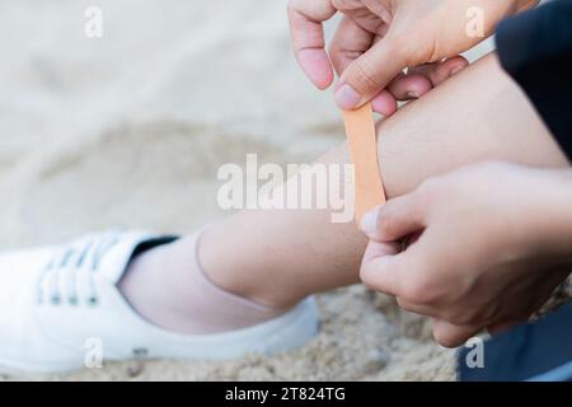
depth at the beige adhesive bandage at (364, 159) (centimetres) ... 70.2
